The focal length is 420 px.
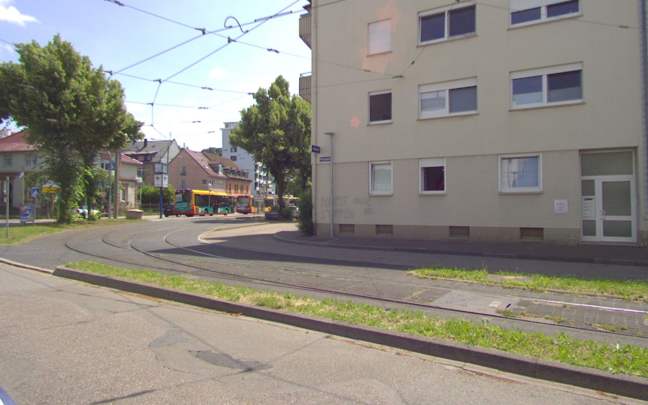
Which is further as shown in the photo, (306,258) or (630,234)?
(630,234)

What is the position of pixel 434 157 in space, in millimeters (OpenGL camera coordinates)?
(4426, 1763, -16749)

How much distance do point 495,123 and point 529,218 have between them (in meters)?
3.60

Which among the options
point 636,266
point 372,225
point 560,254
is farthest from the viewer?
point 372,225

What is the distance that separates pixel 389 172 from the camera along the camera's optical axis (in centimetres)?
1808

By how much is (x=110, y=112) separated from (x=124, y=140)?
12.3 ft

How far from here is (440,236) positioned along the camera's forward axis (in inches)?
653

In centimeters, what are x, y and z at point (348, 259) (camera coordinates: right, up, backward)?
(74, -165, -1263)

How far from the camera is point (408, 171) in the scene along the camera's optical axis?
17.3 meters

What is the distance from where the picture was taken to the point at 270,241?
68.8 feet

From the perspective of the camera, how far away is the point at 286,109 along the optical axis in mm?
41843

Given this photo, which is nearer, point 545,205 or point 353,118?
point 545,205

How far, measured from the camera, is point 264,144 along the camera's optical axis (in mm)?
38170

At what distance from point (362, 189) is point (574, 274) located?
32.3 feet

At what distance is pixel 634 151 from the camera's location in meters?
14.0

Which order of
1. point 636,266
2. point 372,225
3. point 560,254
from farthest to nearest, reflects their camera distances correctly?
point 372,225
point 560,254
point 636,266

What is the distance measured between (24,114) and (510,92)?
26.2 metres

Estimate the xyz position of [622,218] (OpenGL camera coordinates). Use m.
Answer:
(10.17, -0.52, -14.21)

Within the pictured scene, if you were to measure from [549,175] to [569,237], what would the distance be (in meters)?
2.17

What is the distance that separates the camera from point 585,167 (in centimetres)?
1480

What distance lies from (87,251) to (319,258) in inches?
337

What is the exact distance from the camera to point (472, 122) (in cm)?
1600

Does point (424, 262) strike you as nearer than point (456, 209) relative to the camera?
Yes
